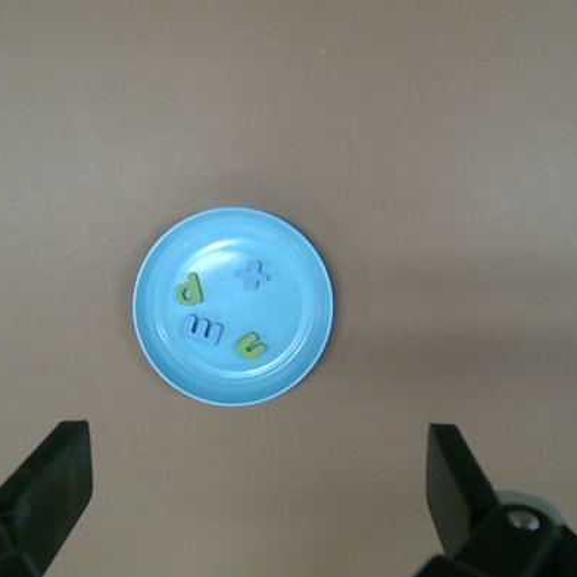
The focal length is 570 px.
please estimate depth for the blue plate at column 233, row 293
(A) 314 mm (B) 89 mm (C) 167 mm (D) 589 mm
(D)
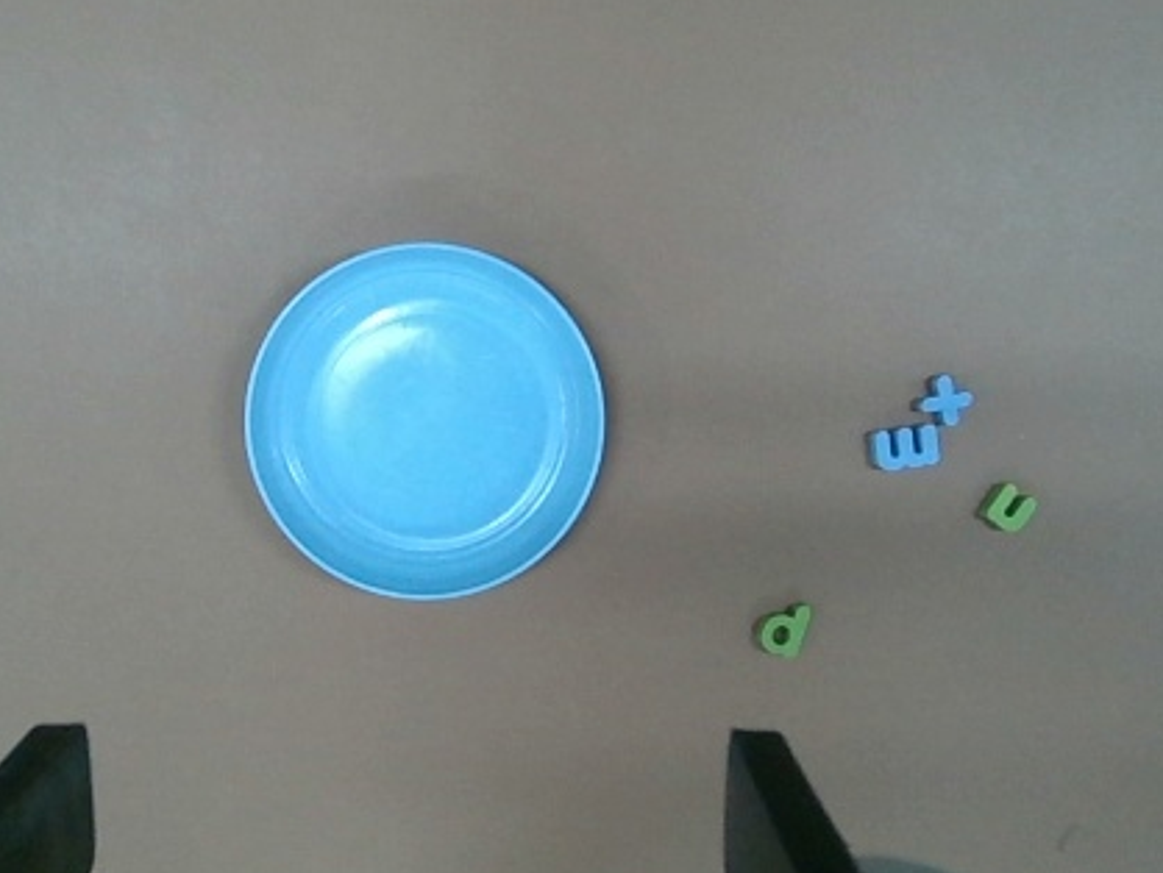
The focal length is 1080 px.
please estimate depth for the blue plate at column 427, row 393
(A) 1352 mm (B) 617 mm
(B)
